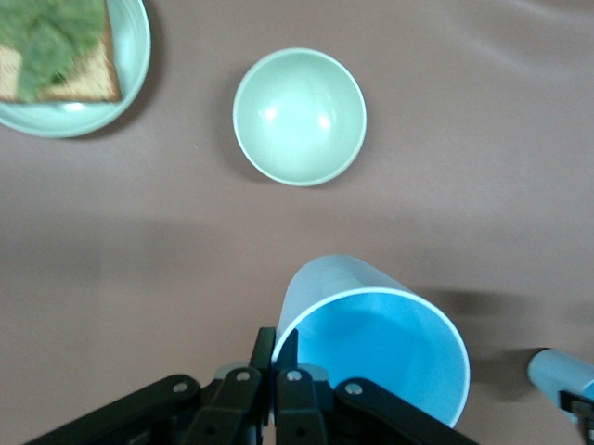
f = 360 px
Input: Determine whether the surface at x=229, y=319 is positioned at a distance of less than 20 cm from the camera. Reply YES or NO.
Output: NO
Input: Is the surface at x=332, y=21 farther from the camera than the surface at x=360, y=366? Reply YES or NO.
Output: YES
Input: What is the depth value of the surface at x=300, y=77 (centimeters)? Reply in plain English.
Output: Its depth is about 38.9 cm.
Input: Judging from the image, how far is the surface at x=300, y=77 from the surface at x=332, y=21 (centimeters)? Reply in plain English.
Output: roughly 8.2 cm
